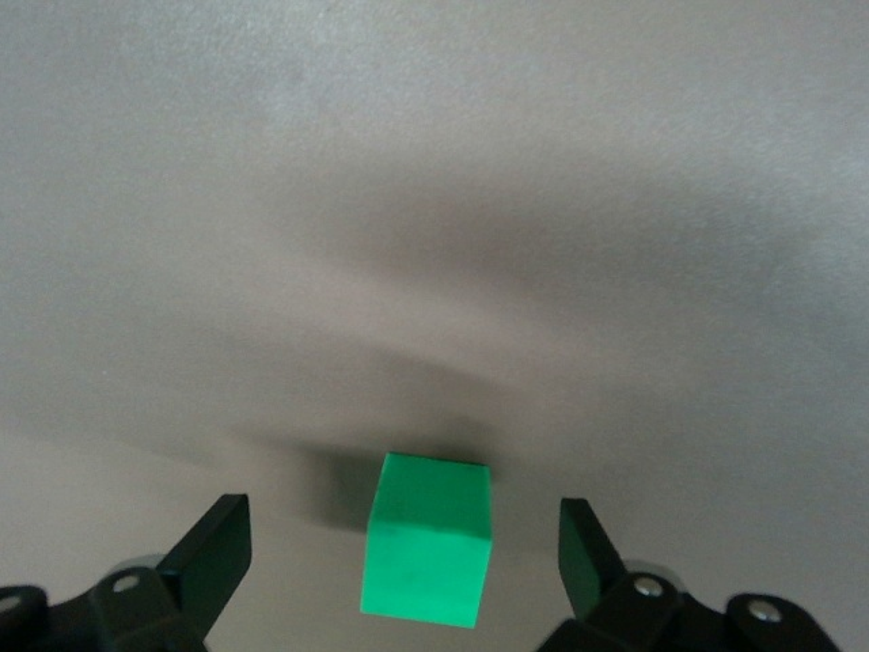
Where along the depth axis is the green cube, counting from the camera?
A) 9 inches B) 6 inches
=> B)
